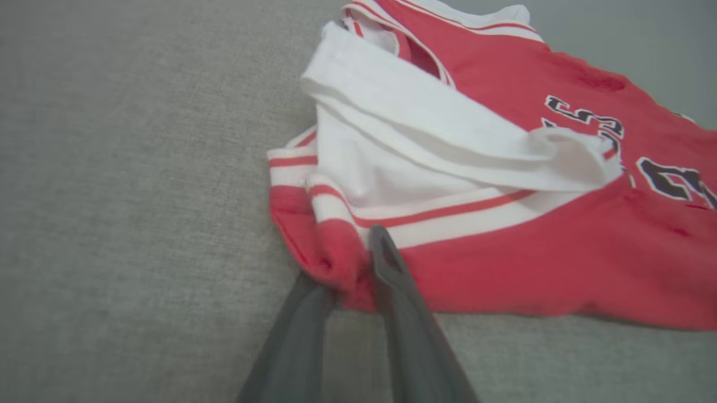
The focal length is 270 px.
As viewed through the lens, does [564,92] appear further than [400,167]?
Yes

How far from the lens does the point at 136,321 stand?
73mm

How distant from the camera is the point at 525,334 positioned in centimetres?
9.7

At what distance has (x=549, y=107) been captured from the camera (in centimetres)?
17.9

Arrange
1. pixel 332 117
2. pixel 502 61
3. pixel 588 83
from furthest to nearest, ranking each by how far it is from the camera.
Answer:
pixel 588 83 → pixel 502 61 → pixel 332 117

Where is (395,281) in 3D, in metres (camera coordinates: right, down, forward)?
(0.010, 0.019, 0.073)

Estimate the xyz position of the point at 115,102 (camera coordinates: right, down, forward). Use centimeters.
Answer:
(-9.7, -4.4, 10.4)

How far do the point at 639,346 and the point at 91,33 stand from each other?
0.938ft

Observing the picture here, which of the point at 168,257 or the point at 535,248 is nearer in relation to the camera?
the point at 168,257

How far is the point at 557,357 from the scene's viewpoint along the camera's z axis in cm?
9.6

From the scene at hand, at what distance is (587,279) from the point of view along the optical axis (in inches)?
4.22

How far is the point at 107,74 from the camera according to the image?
11.0 centimetres

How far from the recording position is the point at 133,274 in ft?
0.254

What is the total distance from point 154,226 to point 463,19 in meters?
0.263

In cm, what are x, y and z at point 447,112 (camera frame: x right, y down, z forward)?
(3.7, -4.1, 11.3)

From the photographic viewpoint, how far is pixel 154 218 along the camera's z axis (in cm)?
8.6

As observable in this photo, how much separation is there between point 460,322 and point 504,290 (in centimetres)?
2.1

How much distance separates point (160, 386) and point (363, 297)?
2.30 inches

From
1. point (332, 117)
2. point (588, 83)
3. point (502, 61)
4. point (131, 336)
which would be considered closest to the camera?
point (131, 336)

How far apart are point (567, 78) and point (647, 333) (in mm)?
198

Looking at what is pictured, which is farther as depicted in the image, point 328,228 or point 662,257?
point 662,257

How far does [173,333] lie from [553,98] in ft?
0.814

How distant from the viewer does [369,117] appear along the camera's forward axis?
10.4 centimetres
